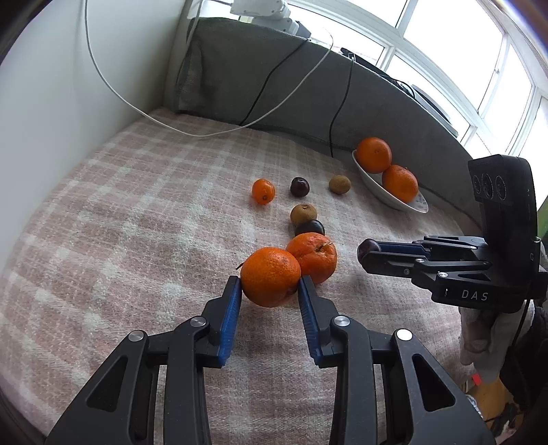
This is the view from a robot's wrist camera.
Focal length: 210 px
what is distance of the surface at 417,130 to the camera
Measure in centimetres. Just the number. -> 33.8
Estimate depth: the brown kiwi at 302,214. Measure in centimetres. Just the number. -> 19.3
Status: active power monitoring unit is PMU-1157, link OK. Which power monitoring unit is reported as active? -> PMU-1157
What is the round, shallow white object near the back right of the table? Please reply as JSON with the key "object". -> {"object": "plate"}
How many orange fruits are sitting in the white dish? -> Two orange fruits
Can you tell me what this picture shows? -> A gripper with blue-grey fingers holds an orange fruit over a wooden table scattered with small round fruits, while another black gripper reaches in from the right near a white dish.
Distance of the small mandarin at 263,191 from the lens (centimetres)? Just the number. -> 20.4
